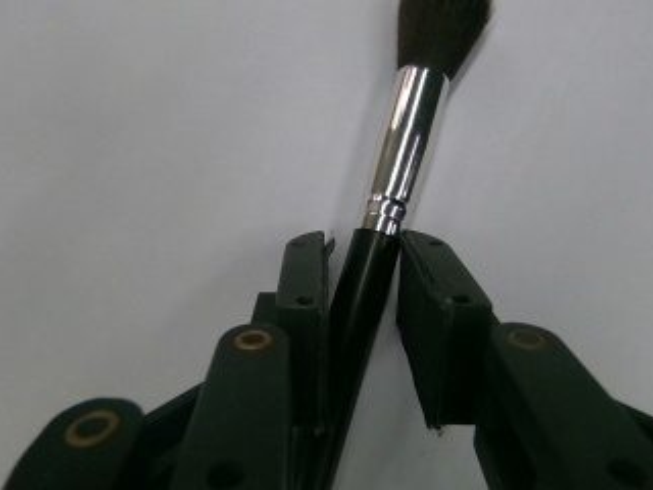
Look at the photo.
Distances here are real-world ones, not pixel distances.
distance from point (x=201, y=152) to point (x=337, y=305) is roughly 58 millimetres
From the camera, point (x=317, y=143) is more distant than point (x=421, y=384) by 37 millimetres.
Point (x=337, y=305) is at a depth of 93 millimetres.
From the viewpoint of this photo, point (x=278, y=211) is 114 millimetres away.
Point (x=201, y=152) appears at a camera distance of 118 millimetres.
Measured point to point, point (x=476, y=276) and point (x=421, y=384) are 40 millimetres apart.
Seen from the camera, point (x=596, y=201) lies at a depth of 116 millimetres.
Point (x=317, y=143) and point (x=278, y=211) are 21 millimetres apart.
